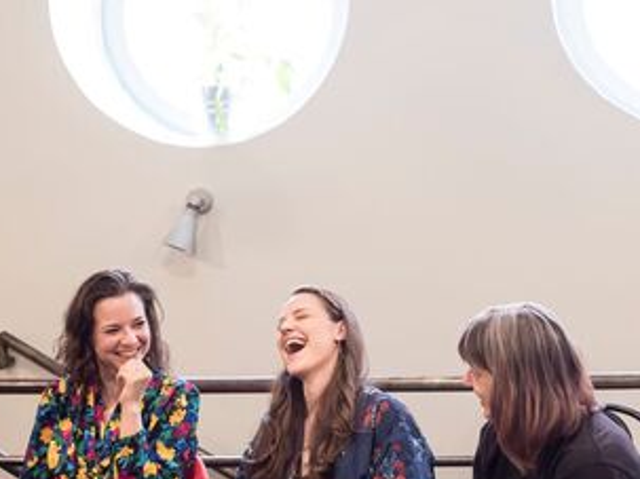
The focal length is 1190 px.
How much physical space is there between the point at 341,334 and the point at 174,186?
2.20m

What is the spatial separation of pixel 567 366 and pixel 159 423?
1056 mm

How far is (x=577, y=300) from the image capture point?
4.54 metres

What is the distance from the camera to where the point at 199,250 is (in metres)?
4.84

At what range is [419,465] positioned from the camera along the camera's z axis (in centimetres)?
264

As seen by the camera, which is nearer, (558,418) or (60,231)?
(558,418)

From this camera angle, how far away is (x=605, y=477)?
2.20 m

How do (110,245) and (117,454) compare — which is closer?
(117,454)

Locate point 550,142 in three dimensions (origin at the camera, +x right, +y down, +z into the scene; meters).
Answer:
(0.89, -0.37, 4.51)

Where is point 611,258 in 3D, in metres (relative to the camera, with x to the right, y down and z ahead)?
(1.13, 0.07, 4.51)

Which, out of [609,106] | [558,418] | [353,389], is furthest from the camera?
[609,106]

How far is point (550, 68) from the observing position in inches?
177

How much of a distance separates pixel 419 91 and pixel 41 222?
1645mm

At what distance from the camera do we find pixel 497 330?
2361 millimetres

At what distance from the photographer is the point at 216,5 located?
5.29 metres

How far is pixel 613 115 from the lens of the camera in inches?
176

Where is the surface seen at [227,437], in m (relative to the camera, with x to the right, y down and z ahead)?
(-0.37, 0.80, 4.89)

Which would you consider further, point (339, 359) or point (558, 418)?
point (339, 359)

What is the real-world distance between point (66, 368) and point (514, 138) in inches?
85.4

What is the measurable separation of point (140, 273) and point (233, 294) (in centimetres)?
39

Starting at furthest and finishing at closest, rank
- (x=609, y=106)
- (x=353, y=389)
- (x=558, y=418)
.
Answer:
(x=609, y=106), (x=353, y=389), (x=558, y=418)

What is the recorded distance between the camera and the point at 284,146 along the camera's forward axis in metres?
4.73

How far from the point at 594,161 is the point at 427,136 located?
653 mm
